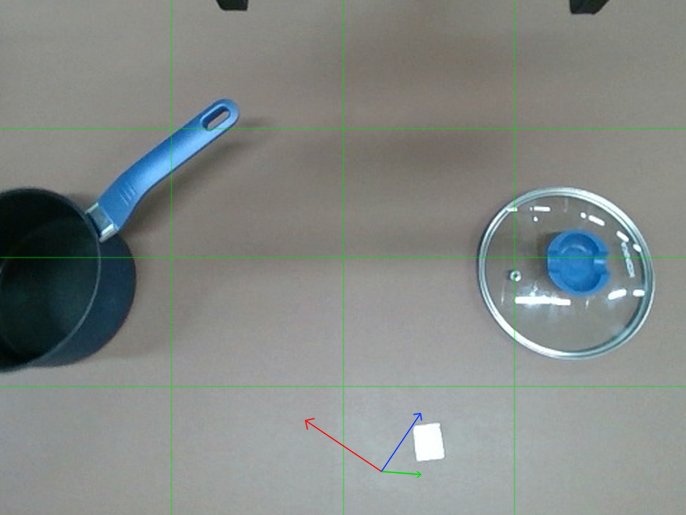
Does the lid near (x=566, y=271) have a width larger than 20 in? nope
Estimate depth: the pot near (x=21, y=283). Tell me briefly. In this image, the depth of the pot near (x=21, y=283) is roughly 22.3 in.
